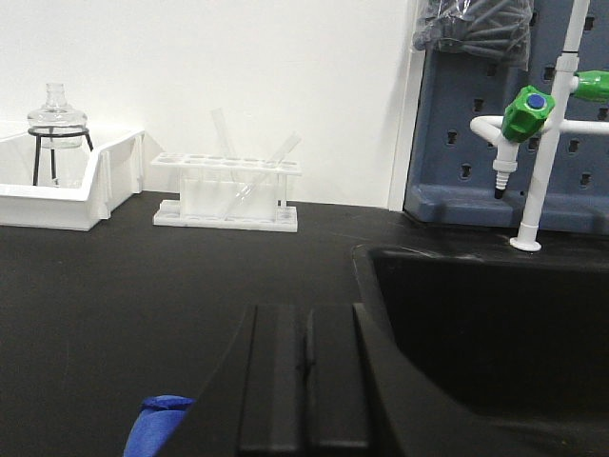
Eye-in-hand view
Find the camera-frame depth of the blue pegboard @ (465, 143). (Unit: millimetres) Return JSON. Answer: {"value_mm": 810}
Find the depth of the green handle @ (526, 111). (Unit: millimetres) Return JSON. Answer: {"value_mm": 470}
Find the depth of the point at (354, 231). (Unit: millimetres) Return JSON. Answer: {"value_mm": 745}
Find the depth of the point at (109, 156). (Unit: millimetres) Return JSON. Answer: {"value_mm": 699}
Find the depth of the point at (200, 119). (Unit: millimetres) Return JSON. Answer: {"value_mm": 826}
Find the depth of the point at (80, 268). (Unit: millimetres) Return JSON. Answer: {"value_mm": 565}
